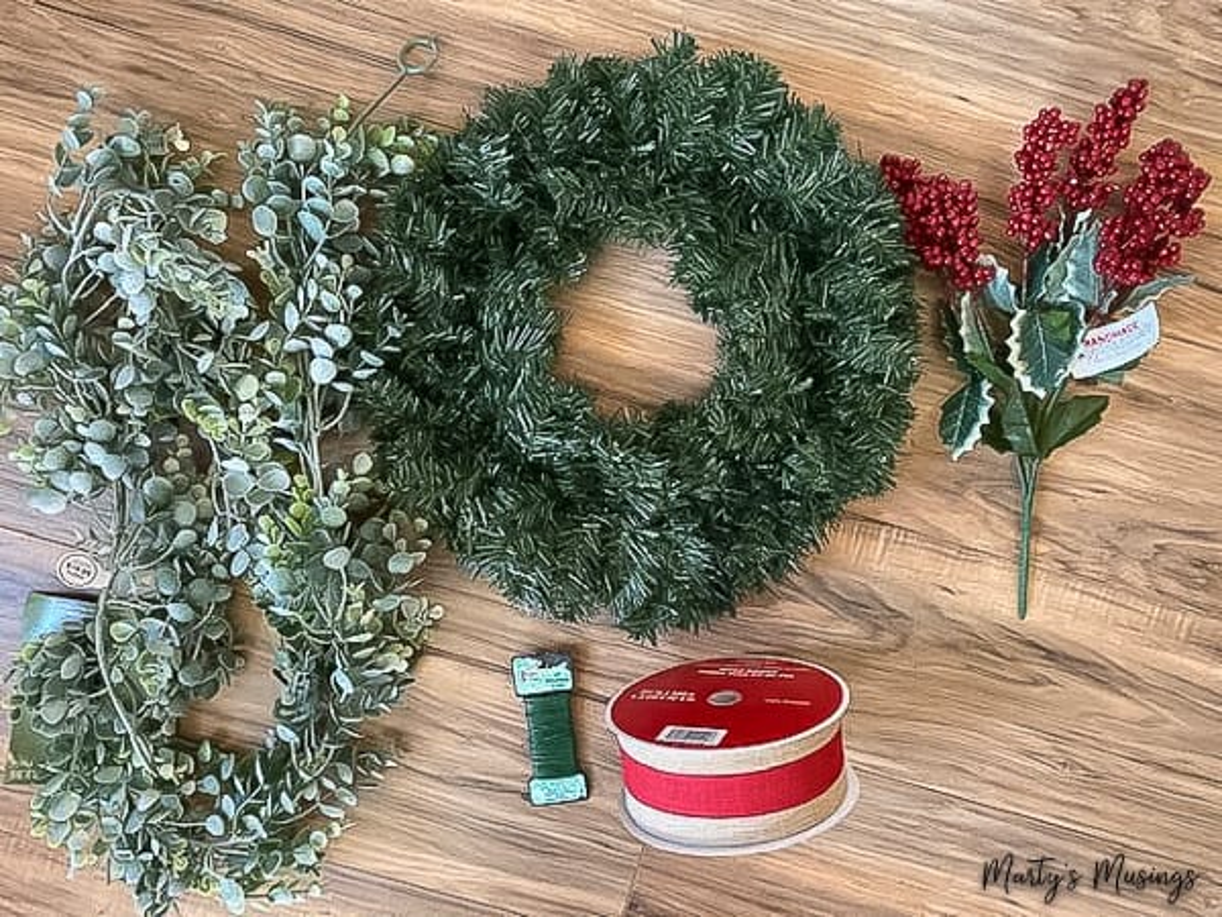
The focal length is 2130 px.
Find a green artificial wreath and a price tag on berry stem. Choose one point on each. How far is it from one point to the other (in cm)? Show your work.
Green artificial wreath: pixel (738, 276), depth ≈ 152.6 cm
Price tag on berry stem: pixel (1117, 343), depth ≈ 158.9 cm
Gap across the image ≈ 29.0 cm
Depth gap = 158.9 − 152.6 = 6.3 cm
Straight-line distance = √(gap across the image² + depth gap²) = √(29.0² + 6.3²) = 29.7 cm
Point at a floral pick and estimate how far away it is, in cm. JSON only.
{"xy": [1053, 284], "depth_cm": 157.9}
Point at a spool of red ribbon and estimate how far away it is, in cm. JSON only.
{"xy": [734, 754], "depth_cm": 146.9}
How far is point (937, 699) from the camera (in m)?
1.639
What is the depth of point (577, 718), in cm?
164.3
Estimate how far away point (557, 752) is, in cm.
162.7
